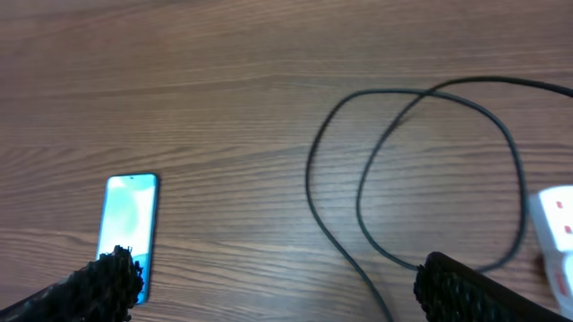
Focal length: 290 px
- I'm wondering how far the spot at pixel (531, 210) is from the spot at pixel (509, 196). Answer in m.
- approximately 0.021 m
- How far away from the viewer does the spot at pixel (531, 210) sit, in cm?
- approximately 28.8 cm
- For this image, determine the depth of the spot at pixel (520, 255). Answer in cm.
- approximately 28.2 cm
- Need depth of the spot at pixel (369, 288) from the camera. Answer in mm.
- approximately 300 mm
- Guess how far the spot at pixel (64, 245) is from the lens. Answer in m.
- approximately 0.383 m
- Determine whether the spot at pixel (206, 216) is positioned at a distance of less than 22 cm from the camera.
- no
